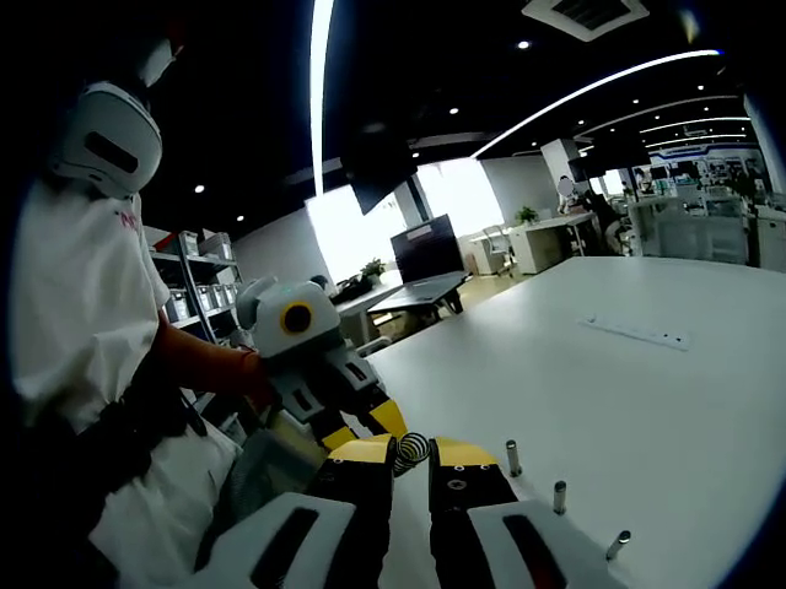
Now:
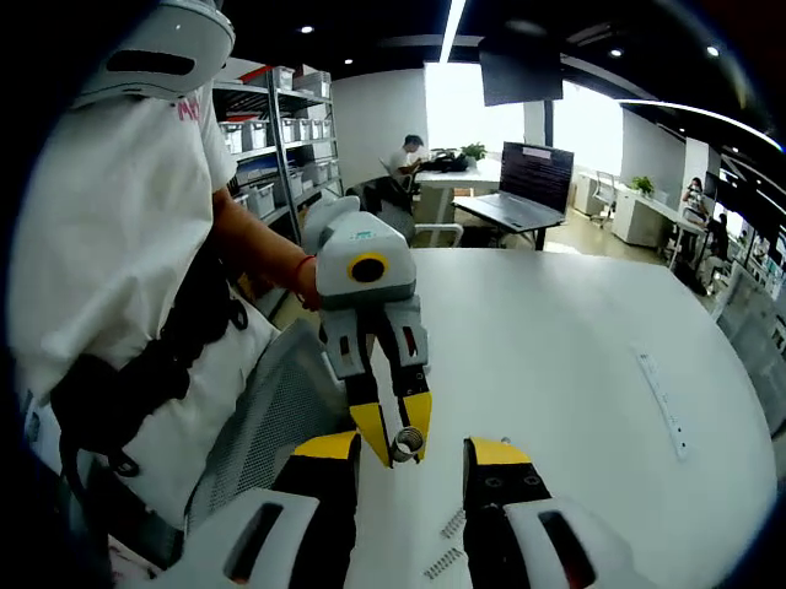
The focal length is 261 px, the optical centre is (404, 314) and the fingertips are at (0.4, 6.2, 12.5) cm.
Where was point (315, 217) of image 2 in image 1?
[243, 296]
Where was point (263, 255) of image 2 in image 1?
[207, 358]
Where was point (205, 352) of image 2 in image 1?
[166, 442]
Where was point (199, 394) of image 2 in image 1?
[164, 481]
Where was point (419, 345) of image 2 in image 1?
[366, 371]
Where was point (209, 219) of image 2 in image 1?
[155, 320]
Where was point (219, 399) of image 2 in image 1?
[188, 493]
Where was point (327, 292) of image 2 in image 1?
[269, 353]
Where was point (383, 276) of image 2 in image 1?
[312, 322]
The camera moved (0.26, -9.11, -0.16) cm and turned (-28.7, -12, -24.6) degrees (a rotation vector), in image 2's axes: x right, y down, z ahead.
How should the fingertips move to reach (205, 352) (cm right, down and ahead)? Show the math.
Match in image 1: (166, 442)
Lens distortion: noticeable, but triangulation still works here
Without the rotation = (166, 442) rotated by (28.7, 12, 24.6) degrees = (254, 218)
Disparity in y = 218 - 352 = -134 px
Pixels from centre = 218 - 314 = -96 px
Depth = (focal length × move down - pixels from centre × move ahead) / disparity = (261 × (-9.11) - (-96) × (-0.16)) / (-134) = (-2377.71 - 15.36) / (-134) = -2393.07 / (-134) = 17.9 cm
Right of the camera ≈ -17.4 cm
Down from the camera ≈ 3.4 cm
From the fingertips = (right, down, depth) - fingertips = (-17.4, 3.4, 17.9) - (0.4, 6.2, 12.5) = (-17.8, -2.8, 5.4) cm
Between the fingers? no
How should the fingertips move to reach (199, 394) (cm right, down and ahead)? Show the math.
Match in image 1: (164, 481)
Lens distortion: noticeable, but triangulation still works here
Without the rotation = (164, 481) rotated by (28.7, 12, 24.6) degrees = (251, 247)
Disparity in y = 247 - 394 = -147 px
Pixels from centre = 247 - 314 = -67 px
Depth = (focal length × move down - pixels from centre × move ahead) / disparity = (261 × (-9.11) - (-67) × (-0.16)) / (-147) = (-2377.71 - 10.72) / (-147) = -2388.43 / (-147) = 16.2 cm
Right of the camera ≈ -17.2 cm
Down from the camera ≈ 6.8 cm
From the fingertips = (right, down, depth) - fingertips = (-17.2, 6.8, 16.2) - (0.4, 6.2, 12.5) = (-17.6, 0.6, 3.7) cm
Between the fingers? no
